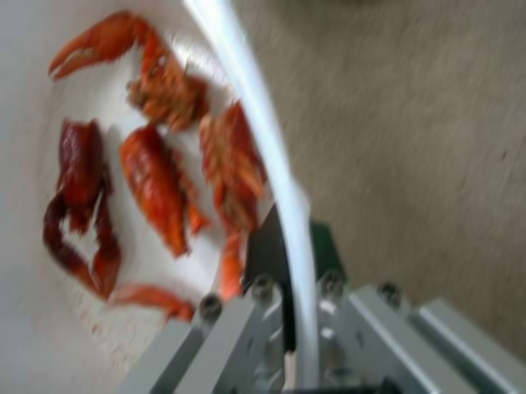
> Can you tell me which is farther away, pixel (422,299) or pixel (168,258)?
Pixel (422,299)
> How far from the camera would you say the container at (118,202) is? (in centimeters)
17.8 cm
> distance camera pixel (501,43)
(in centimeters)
55.3 cm
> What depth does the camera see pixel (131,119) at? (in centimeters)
17.2 cm
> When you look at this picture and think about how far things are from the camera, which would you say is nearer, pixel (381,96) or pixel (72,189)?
Pixel (72,189)
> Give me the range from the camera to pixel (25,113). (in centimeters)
16.4 cm
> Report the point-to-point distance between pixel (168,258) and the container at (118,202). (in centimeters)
4.4 cm
